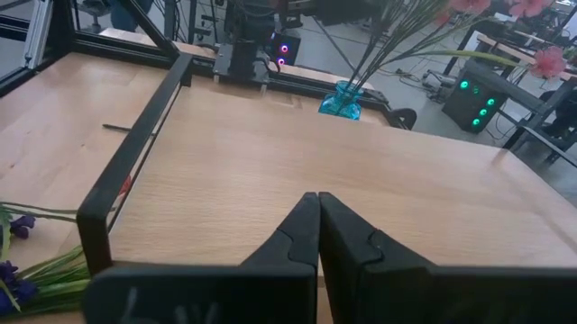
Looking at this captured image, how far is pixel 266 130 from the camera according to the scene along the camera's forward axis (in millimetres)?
260

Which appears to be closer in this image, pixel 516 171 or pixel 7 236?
pixel 7 236

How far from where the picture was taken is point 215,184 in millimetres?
191

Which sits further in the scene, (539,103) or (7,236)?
(539,103)

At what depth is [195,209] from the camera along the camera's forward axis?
0.17 meters

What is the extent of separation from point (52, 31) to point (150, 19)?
0.576 ft

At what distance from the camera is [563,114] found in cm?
292.2

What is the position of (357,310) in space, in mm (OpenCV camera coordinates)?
(15, 34, 65)

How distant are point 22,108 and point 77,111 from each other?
67mm

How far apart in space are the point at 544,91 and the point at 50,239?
12.788ft

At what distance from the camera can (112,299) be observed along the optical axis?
0.03 m

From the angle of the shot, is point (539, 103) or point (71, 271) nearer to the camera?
point (71, 271)

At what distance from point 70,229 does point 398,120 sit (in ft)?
2.13

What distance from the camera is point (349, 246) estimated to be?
0.07 m

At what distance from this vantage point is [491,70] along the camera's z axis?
3.27 meters

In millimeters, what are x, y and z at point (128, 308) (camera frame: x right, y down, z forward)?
(-19, 17, 34)

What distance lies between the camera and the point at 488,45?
329.2 centimetres

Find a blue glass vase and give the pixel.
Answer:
(343, 99)
